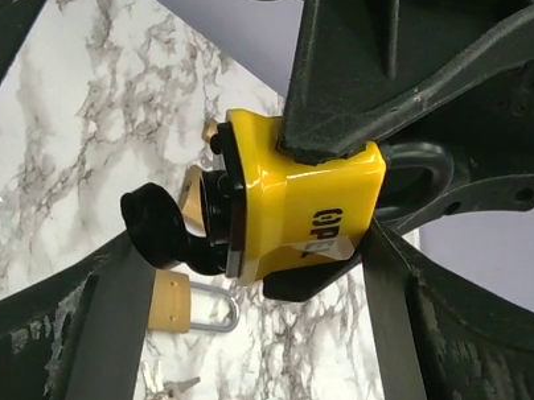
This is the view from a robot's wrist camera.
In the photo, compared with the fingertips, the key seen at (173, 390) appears lower.
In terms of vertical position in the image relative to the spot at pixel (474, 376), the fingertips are further up.
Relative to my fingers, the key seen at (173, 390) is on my left.
